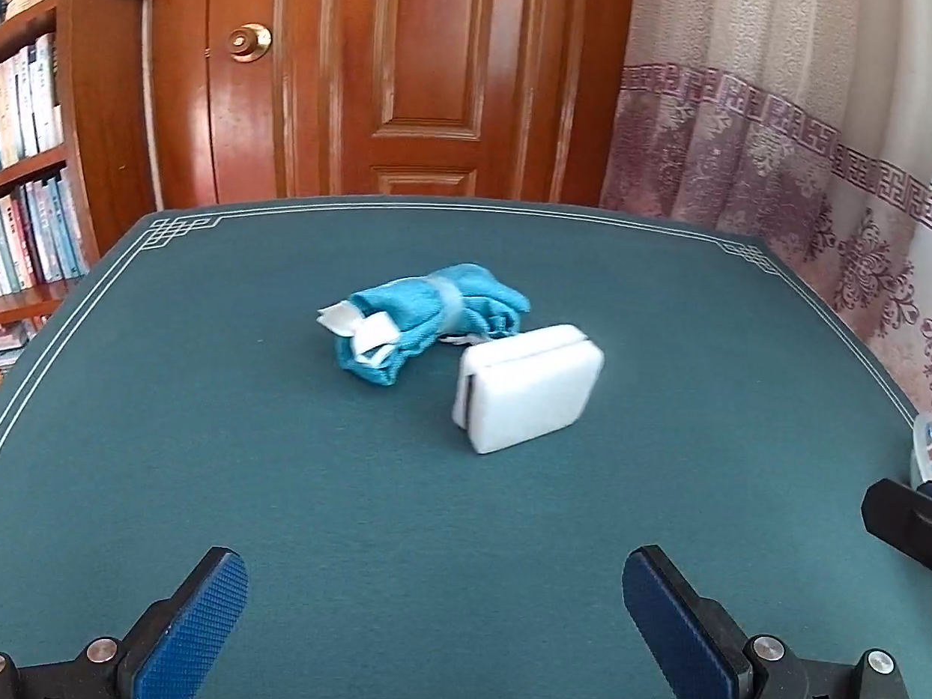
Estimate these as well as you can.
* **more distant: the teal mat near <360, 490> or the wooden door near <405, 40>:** The wooden door
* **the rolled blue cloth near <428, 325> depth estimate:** 225 millimeters
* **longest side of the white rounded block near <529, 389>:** 71 millimeters
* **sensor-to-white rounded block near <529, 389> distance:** 185 millimeters
